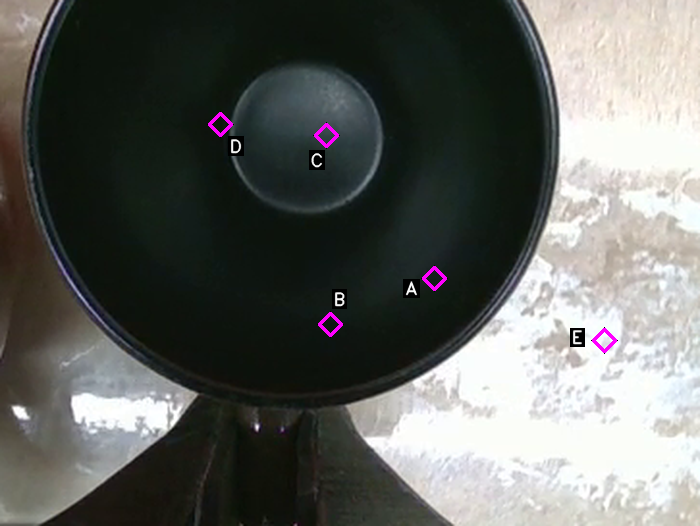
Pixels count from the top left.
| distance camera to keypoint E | 18.8 cm |
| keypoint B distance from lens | 11.8 cm |
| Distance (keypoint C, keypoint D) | 2.0 cm |
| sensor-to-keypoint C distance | 14.2 cm |
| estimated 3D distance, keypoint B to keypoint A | 1.8 cm |
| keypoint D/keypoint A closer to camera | keypoint A |
